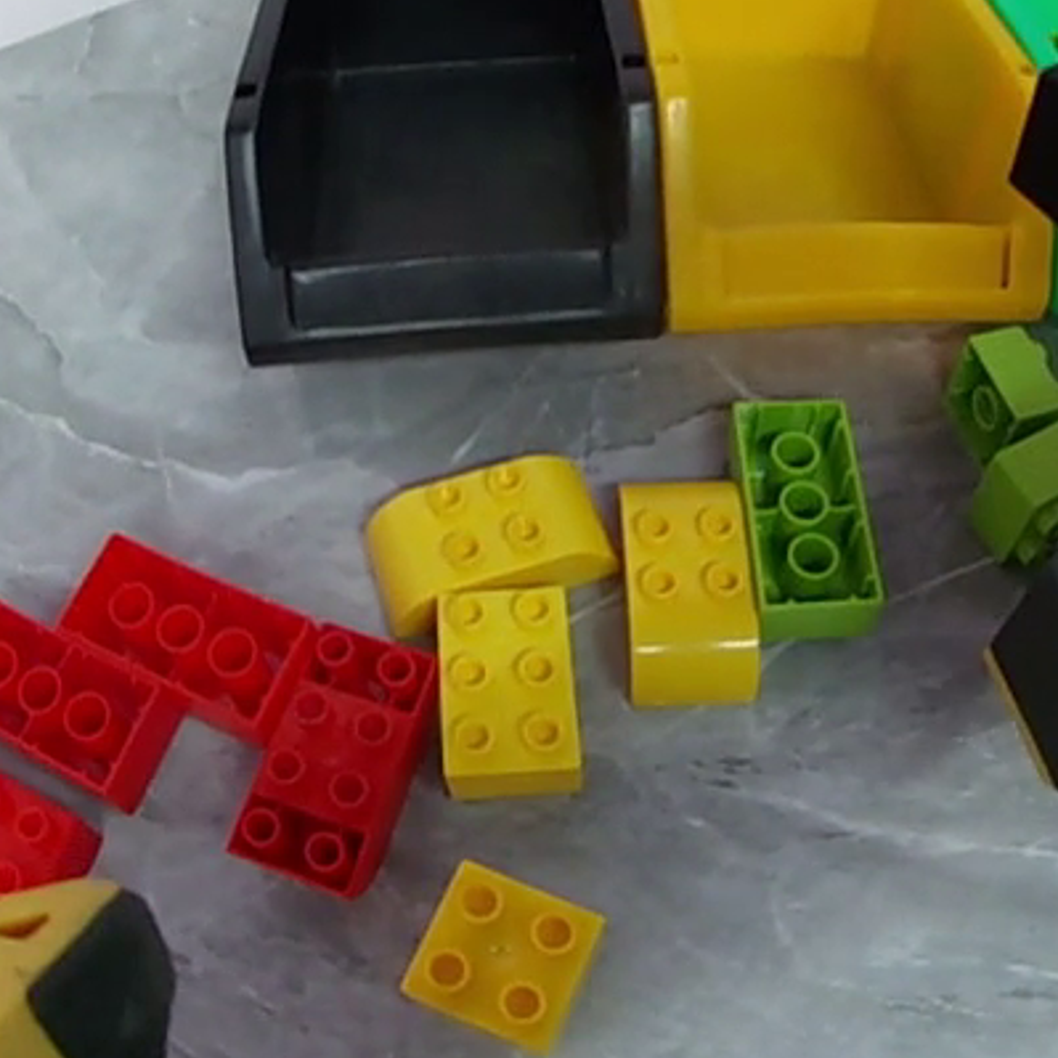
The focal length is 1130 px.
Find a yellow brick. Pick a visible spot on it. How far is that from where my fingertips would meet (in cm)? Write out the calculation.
Where the fingertips would meet: pixel (671, 953), depth ≈ 9.0 cm
Yellow brick: pixel (688, 547), depth ≈ 28.2 cm
Forward = object depth − fingertip depth = 28.2 − 9.0 = 19.2 cm
Right of the fingertips ≈ 0.9 cm
Down from the fingertips ≈ -1.3 cm
Straight-line distance = √(forward² + right² + down²) = √(19.2² + 0.9² + (-1.3)²) = 19.3 cm
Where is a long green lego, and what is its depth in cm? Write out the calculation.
Location: (796, 468)
Opposite edges: (749, 527), (866, 507)
Apparent span = √((866 − 749)² + (527 − 507)²) = 119 px
True span ≈ 3.2 cm
Distance = focal length × true span / apparent span = 1130 × 3.2 / 119 = 30.4 cm
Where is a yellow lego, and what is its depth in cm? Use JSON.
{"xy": [502, 955], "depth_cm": 19.9}
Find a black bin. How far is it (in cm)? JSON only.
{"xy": [444, 149], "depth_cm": 39.6}
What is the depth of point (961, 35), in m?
0.351
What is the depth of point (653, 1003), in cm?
22.9
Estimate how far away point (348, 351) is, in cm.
30.8
